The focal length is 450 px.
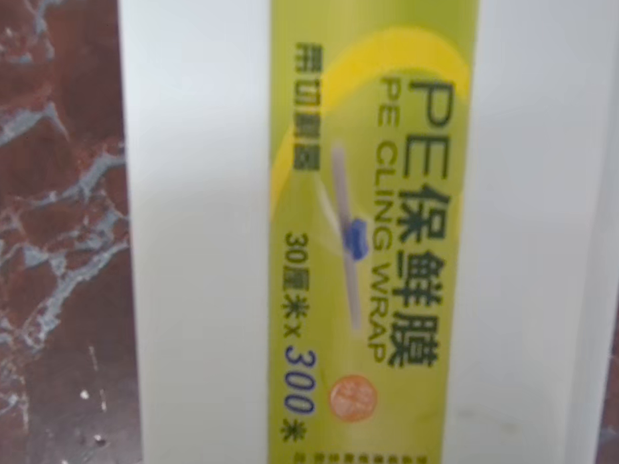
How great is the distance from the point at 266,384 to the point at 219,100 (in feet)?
0.146

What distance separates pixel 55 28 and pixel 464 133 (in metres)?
0.090

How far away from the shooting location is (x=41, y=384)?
0.112m

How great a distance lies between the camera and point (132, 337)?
0.110 metres

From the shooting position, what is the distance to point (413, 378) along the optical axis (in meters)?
0.075

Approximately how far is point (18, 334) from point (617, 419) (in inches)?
5.93

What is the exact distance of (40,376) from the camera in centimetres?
11.2

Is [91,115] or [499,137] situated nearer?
[499,137]

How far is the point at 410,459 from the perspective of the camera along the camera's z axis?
0.075 m

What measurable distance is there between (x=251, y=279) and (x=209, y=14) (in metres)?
0.039

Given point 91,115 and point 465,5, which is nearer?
point 465,5

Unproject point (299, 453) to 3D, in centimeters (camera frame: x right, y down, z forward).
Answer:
(-0.2, 3.7, 7.6)

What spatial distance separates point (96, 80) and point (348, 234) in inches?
2.74

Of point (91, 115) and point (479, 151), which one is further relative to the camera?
point (91, 115)

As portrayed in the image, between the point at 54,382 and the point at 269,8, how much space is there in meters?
0.096

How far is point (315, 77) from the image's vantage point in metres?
0.074

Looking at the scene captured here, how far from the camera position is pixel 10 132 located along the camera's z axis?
10.9 centimetres

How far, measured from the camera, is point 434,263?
7.4cm

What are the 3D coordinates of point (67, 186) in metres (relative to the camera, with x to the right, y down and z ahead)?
(-0.055, -0.009, 0.109)

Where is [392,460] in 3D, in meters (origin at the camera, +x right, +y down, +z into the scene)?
(0.015, 0.038, 0.075)

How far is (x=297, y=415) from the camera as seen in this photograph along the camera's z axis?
76mm
